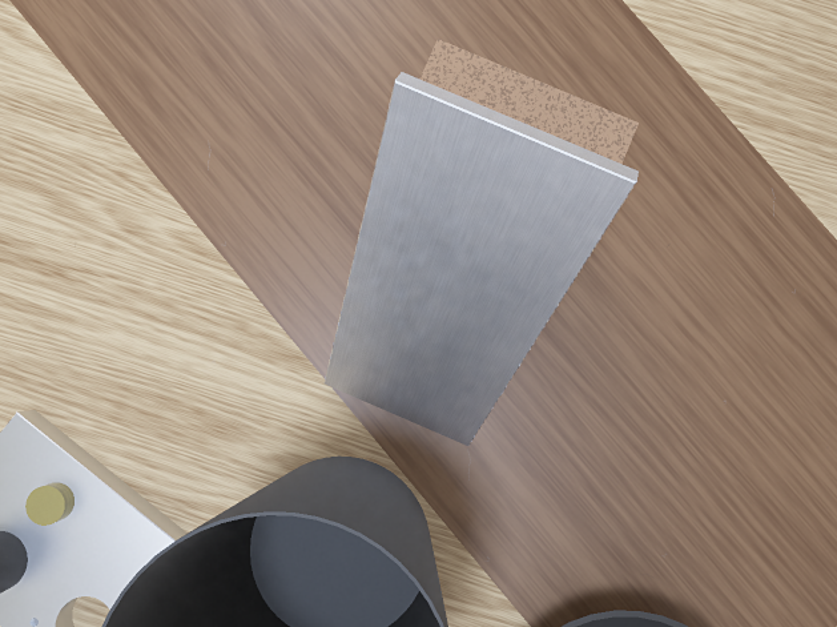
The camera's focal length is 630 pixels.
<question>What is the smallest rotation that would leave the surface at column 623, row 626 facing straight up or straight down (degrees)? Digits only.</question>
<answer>44</answer>
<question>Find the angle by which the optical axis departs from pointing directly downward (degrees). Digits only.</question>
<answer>4</answer>
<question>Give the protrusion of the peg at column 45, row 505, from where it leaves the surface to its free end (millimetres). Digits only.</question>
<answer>9</answer>
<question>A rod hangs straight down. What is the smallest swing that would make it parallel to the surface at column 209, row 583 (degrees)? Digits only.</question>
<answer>2</answer>
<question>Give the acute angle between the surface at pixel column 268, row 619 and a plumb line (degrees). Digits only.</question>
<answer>3</answer>
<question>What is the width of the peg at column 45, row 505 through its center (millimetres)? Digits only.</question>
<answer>20</answer>
